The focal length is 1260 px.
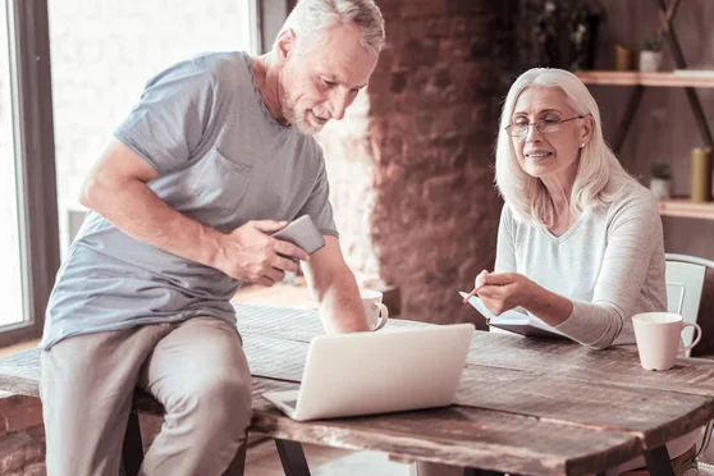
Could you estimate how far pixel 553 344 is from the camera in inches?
110

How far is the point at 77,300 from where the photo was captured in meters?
2.49

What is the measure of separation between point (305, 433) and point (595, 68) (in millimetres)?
3441

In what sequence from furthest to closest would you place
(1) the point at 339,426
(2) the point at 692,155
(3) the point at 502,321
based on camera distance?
(2) the point at 692,155 > (3) the point at 502,321 > (1) the point at 339,426

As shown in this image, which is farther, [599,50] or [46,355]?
[599,50]

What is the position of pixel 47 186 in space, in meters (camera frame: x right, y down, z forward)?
(-0.99, -0.17, 4.01)

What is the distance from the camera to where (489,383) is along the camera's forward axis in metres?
2.50

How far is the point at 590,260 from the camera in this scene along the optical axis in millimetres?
3015

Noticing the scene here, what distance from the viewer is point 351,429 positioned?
2.20 m

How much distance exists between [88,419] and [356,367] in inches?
21.3

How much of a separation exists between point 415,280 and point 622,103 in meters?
1.19

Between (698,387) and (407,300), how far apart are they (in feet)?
8.39

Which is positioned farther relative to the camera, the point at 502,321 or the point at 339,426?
the point at 502,321

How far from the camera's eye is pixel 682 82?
4.81m

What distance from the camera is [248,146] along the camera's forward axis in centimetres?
252

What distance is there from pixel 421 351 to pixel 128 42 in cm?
251

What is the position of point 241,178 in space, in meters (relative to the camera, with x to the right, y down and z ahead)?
(-0.23, -0.12, 2.51)

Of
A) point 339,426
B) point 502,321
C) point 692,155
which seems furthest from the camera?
point 692,155

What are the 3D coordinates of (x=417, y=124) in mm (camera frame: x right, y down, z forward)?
(236, -440, 4886)

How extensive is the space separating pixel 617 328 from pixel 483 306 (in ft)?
0.96

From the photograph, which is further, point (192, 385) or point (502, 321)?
point (502, 321)

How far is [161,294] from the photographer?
8.16 feet

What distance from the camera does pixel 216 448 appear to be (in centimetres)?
226
